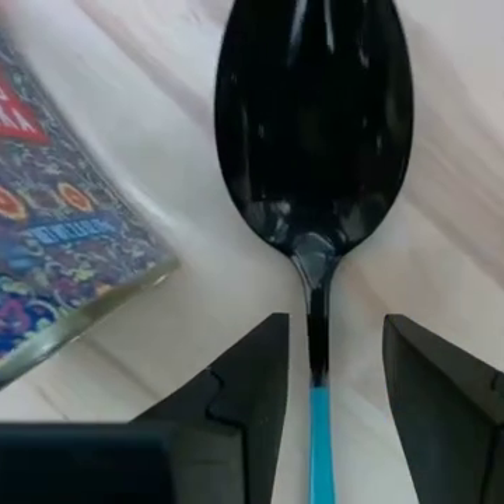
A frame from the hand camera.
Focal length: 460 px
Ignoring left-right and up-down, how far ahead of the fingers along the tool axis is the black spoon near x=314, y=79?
1.2cm
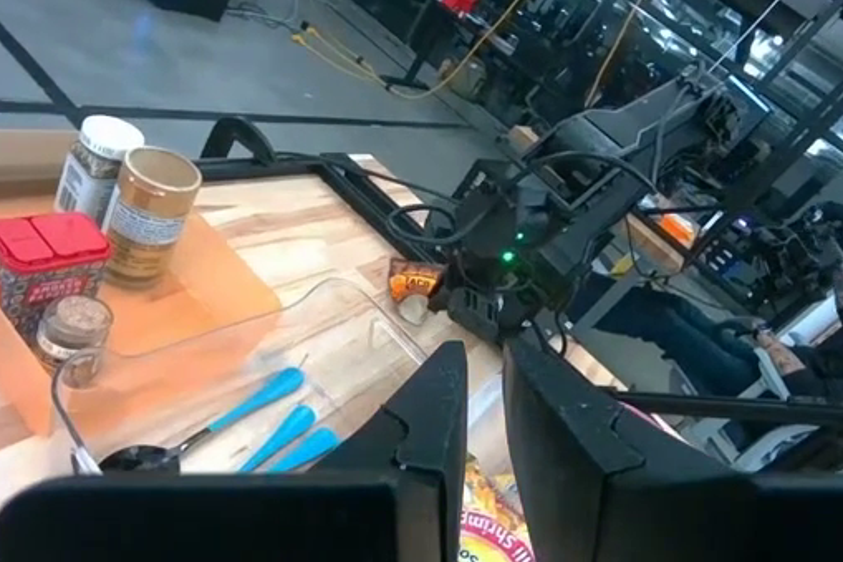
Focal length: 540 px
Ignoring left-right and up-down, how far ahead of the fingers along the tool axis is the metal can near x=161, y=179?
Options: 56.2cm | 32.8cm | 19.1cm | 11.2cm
32.8cm
